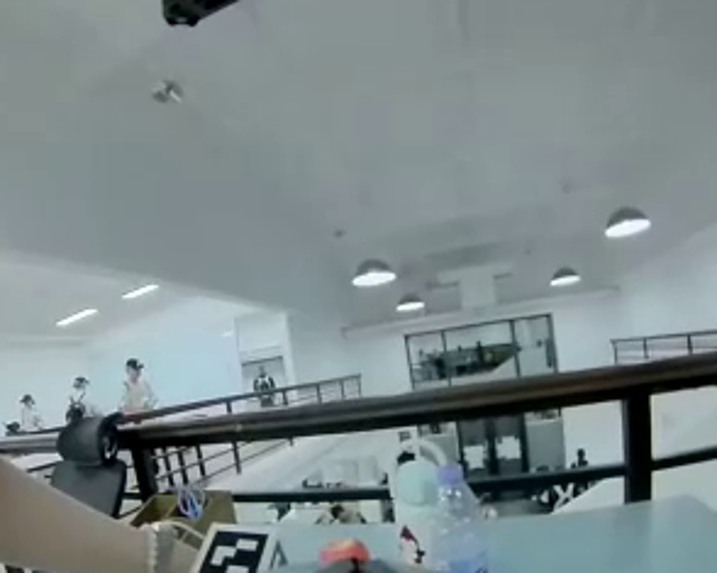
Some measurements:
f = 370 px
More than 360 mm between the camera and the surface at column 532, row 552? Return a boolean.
True
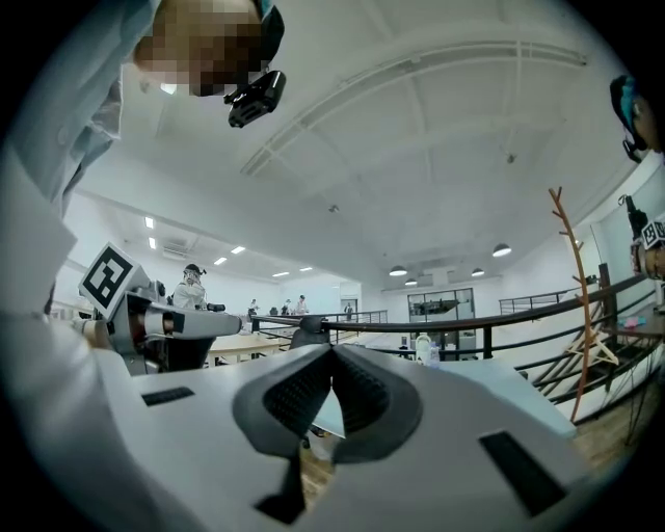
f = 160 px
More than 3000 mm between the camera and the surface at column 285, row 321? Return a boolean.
False
